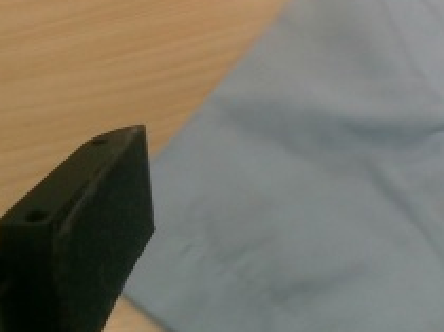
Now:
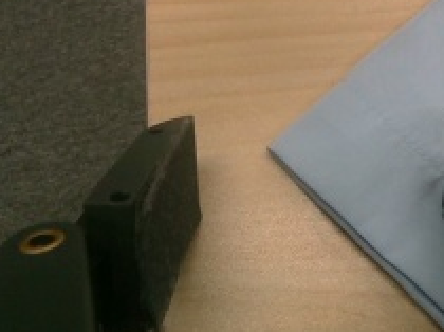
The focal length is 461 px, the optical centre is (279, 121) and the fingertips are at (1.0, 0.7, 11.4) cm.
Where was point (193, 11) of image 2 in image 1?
[18, 156]
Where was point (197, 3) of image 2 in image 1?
[21, 149]
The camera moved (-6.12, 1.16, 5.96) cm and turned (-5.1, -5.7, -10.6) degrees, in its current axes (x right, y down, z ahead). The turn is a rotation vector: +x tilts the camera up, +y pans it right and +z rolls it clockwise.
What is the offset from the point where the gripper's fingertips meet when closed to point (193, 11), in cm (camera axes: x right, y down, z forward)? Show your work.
In image 1: (18, 156)
Lens distortion: small
Without the rotation = (18, 156) rotated by (5.1, 5.7, 10.6) degrees = (77, 72)
Disparity in x = 77 - 193 = -116 px
Pixels from centre = 77 - 279 = -202 px
Depth = (focal length * move right - pixels from centre * move ahead) / disparity = (461 * (-6.12) - (-202) * 5.96) / (-116) = (-2821.32 - (-1203.92)) / (-116) = -1617.4 / (-116) = 13.9 cm
Right of the camera = (x - centre x) * depth / focal length = (193 - 279) * 13.9 / 461 = -2.6 cm
Down from the camera = (y - centre y) * depth / focal length = (11 - 121) * 13.9 / 461 = -3.3 cm
From the fingertips = (right, down, depth) - fingertips = (-2.6, -3.3, 13.9) - (1.0, 0.7, 11.4) = (-3.6, -4.0, 2.5) cm
Between the fingers? no
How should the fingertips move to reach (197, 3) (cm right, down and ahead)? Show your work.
In image 1: (21, 149)
Lens distortion: small
Without the rotation = (21, 149) rotated by (5.1, 5.7, 10.6) degrees = (80, 66)
Disparity in x = 80 - 197 = -117 px
Pixels from centre = 80 - 279 = -199 px
Depth = (focal length * move right - pixels from centre * move ahead) / disparity = (461 * (-6.12) - (-199) * 5.96) / (-117) = (-2821.32 - (-1186.04)) / (-117) = -1635.28 / (-117) = 14.0 cm
Right of the camera = (x - centre x) * depth / focal length = (197 - 279) * 14.0 / 461 = -2.5 cm
Down from the camera = (y - centre y) * depth / focal length = (3 - 121) * 14.0 / 461 = -3.6 cm
From the fingertips = (right, down, depth) - fingertips = (-2.5, -3.6, 14.0) - (1.0, 0.7, 11.4) = (-3.5, -4.3, 2.6) cm
Between the fingers? no
